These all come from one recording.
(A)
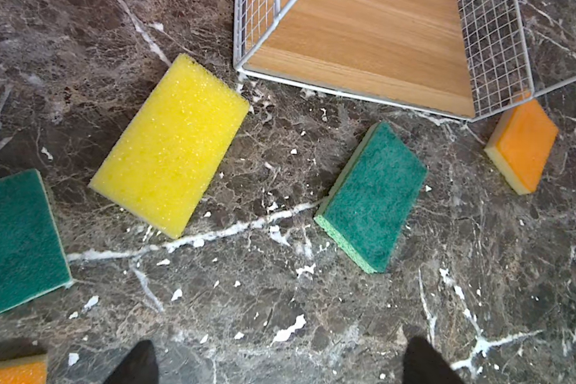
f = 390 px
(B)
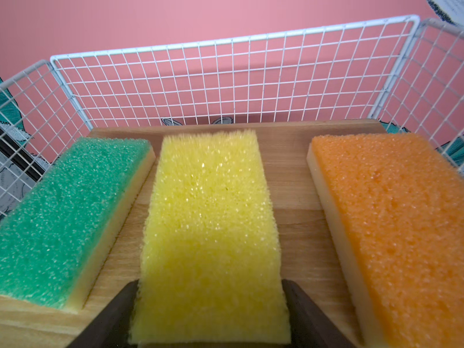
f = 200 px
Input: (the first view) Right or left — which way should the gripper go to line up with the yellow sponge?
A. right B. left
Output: B. left
